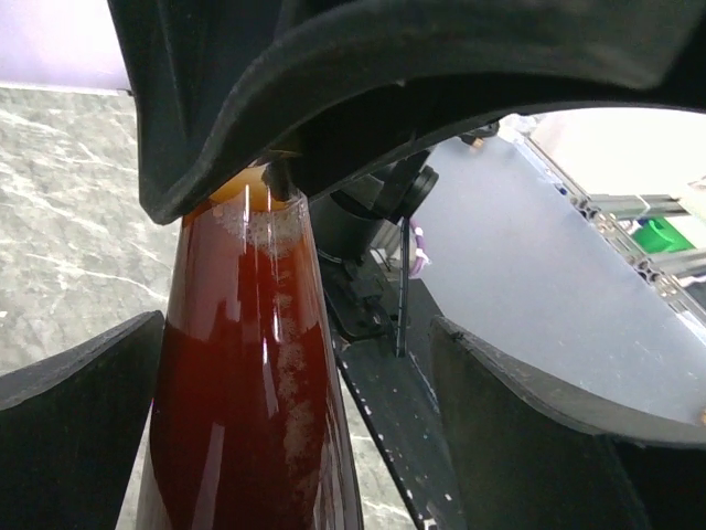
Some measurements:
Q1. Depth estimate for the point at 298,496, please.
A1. 11.1 centimetres.

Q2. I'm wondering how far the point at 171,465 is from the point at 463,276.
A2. 42.3 centimetres.

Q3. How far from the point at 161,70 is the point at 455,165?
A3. 60.1 centimetres.

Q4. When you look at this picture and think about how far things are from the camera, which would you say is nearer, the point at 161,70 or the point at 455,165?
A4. The point at 161,70.

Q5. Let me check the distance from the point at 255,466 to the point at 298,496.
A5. 1.3 centimetres.

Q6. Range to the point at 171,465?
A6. 11.2 centimetres.

